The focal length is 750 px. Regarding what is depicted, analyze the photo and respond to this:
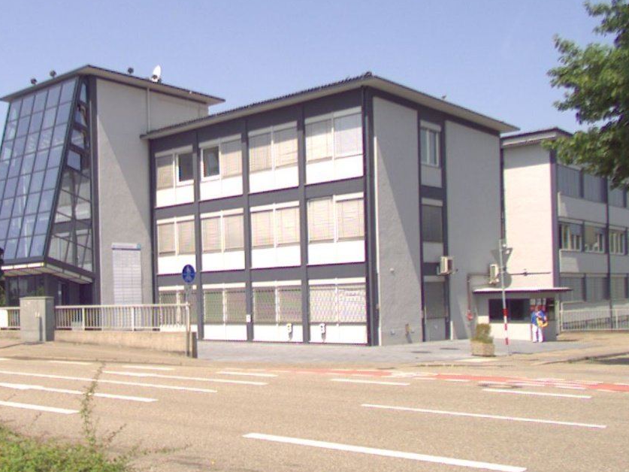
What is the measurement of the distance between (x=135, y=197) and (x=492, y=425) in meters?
31.7

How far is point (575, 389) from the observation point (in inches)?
584

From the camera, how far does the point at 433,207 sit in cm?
3745

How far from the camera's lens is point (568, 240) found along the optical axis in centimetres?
5306

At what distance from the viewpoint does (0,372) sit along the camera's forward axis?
55.1 feet

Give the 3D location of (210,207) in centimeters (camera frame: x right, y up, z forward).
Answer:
(-520, 141, 3747)

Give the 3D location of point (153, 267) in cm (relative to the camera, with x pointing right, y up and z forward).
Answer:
(-857, -161, 3945)

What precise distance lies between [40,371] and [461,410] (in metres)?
10.3

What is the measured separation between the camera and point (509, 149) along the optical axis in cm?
5275

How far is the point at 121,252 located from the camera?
37.9 metres

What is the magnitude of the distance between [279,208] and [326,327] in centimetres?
581

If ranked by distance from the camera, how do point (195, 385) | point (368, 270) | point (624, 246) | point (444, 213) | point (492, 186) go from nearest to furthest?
point (195, 385), point (368, 270), point (444, 213), point (492, 186), point (624, 246)

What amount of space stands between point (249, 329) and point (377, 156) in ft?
32.1

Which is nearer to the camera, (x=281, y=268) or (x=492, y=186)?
(x=281, y=268)

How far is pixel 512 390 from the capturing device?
46.9 ft

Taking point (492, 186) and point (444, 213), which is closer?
point (444, 213)

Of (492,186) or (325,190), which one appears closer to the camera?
(325,190)

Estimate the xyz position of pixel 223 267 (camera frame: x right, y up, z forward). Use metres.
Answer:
(-4.49, -1.47, 36.92)

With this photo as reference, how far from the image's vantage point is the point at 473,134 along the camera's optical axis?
41.2m

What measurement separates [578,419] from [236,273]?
2663 cm

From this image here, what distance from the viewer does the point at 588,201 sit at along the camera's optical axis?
5619 centimetres

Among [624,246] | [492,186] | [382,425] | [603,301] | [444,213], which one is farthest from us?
[624,246]

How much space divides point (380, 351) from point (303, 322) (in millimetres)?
4719
